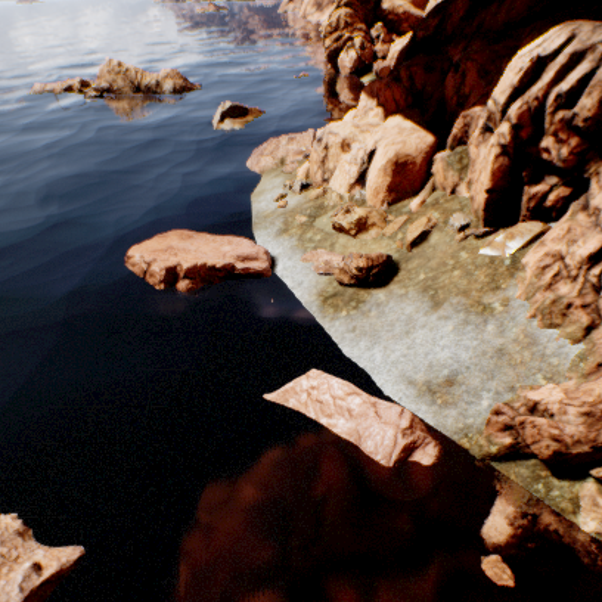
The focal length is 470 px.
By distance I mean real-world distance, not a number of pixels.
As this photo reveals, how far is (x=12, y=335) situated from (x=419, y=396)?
38.6ft

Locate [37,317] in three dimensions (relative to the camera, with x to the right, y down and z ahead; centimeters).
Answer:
(-828, 55, 1435)

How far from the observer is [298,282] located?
50.9ft

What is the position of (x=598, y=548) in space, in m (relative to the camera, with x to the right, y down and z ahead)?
(5.10, 4.27, 7.99)

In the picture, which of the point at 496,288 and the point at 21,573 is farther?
the point at 496,288

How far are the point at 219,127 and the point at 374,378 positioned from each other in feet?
85.7

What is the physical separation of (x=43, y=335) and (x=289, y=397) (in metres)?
7.94

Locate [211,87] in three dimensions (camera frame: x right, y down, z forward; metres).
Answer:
(-8.30, -19.06, 45.45)

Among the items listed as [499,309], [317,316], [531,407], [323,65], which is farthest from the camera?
[323,65]

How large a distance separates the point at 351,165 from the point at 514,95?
730 centimetres

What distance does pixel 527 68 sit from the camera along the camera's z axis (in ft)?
37.9

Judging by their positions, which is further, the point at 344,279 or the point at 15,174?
the point at 15,174

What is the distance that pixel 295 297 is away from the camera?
15015 mm

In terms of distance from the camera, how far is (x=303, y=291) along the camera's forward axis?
595 inches

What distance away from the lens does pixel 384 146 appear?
1652 centimetres

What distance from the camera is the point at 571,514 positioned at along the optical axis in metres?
8.48

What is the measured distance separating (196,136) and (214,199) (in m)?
11.5

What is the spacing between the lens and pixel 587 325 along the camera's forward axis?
393 inches

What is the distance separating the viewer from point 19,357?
1270cm

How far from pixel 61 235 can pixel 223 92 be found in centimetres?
2854

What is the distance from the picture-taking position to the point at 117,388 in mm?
11537

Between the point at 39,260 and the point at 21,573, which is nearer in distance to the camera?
the point at 21,573

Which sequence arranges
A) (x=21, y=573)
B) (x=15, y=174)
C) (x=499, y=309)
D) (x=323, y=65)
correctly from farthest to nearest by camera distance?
(x=323, y=65) > (x=15, y=174) > (x=499, y=309) > (x=21, y=573)
